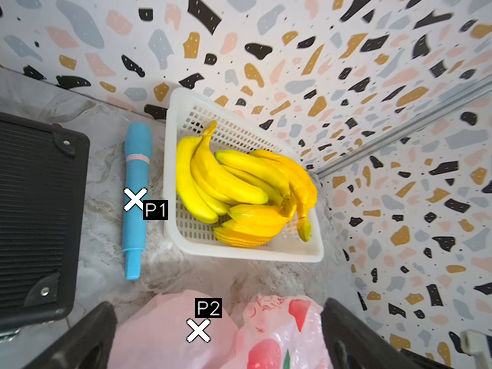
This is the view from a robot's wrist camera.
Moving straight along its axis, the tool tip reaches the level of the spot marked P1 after 0.210 meters.
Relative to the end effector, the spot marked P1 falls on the left.
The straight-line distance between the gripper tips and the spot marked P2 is 0.187 meters.
